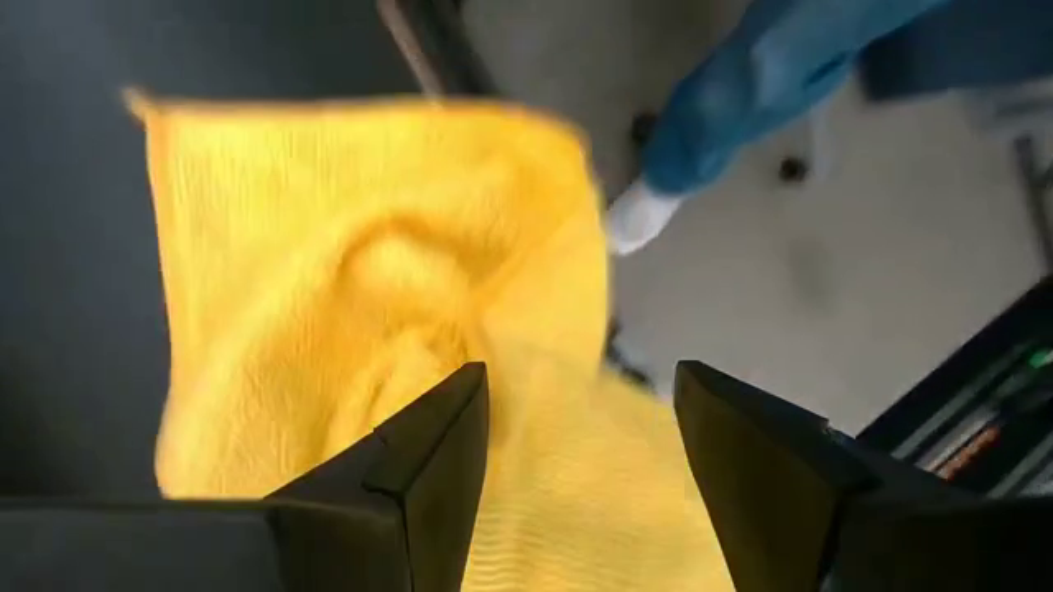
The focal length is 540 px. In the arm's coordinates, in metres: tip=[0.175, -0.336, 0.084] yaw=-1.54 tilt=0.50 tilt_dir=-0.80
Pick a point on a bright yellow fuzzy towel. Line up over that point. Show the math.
Bright yellow fuzzy towel: pixel (379, 296)
Where the gripper would land: (517, 369)
Error right in the picture: about -0.034 m
Error up in the picture: about 0.020 m
Picture right, in the arm's axes = (cos(yaw), sin(yaw)) = (cos(-1.54), sin(-1.54)) = (0.031, -1.000)
Picture up, in the arm's axes = (-sin(yaw), cos(yaw)) = (1.000, 0.031)
Move = error right * picture right + error up * picture up = -0.034 * (0.031, -1.000) + 0.020 * (1.000, 0.031) = (0.019, 0.035) m
New position = tip + move = (0.175, -0.336) + (0.019, 0.035) = (0.194, -0.301) m
Length of the move = sqrt(0.019^2 + 0.035^2) = 0.040 m
Already lined up (within 0.02 m)? 0.040 >= 0.02, so no
